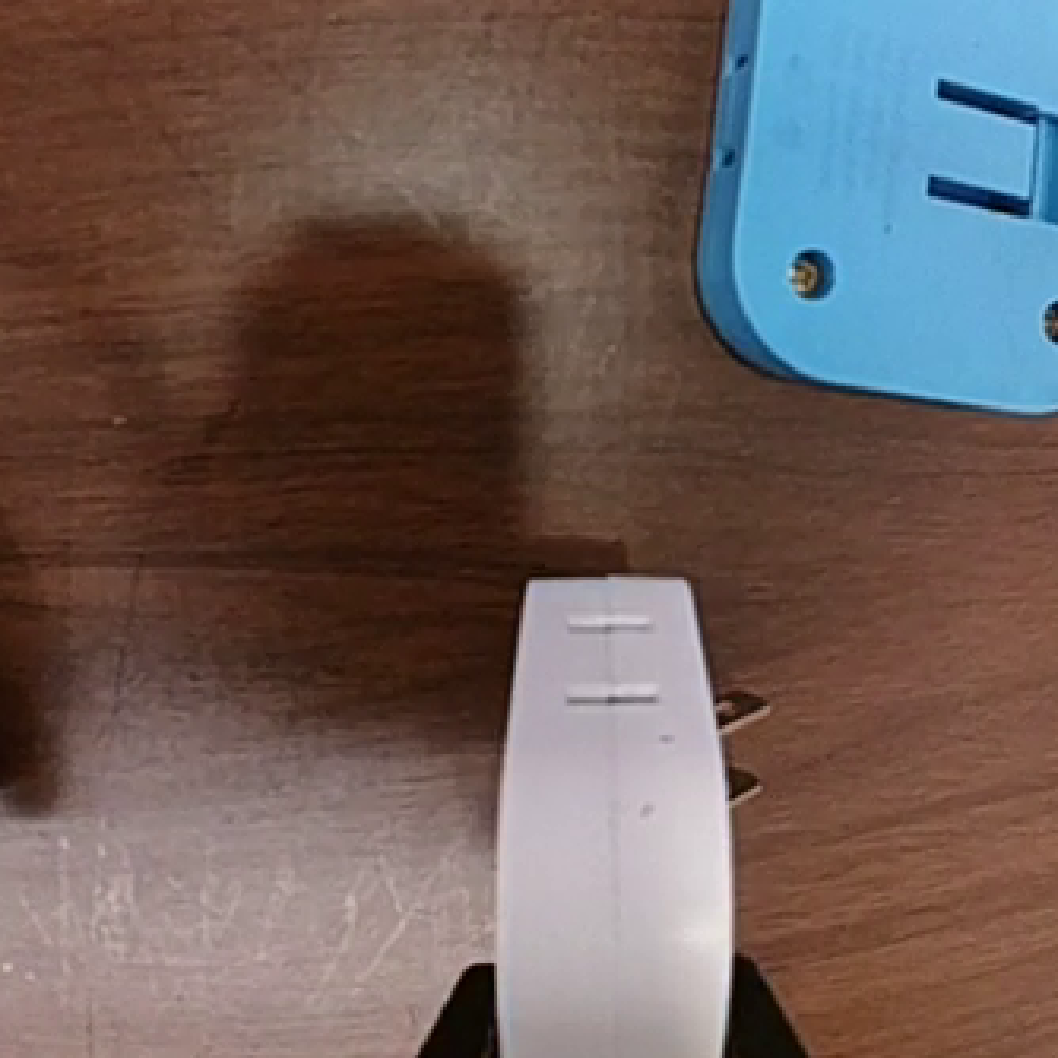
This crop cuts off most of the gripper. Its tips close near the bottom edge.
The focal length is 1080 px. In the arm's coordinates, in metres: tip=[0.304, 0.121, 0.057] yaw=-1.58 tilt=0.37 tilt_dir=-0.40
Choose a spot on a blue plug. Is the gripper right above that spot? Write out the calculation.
Blue plug: pixel (920, 213)
Going straight down, the gripper lands at: (603, 1011)
Offset right in the image ≈ 0.045 m
Offset up in the image ≈ 0.078 m
Image right, in the arm's axes = (cos(yaw), sin(yaw)) = (cos(-1.58), sin(-1.58)) = (-0.009, -1.000)
Image up, in the arm's axes = (-sin(yaw), cos(yaw)) = (1.000, -0.009)
Move = offset right × image right + offset up × image up = 0.045 × (-0.009, -1.000) + 0.078 × (1.000, -0.009) = (0.078, -0.046) m
Target = tip + move = (0.304, 0.121) + (0.078, -0.046) = (0.382, 0.075) m
Distance to move = √(0.078² + (-0.046)²) = 0.091 m
Lined up (within 0.02 m)? 0.091 ≥ 0.02, so no
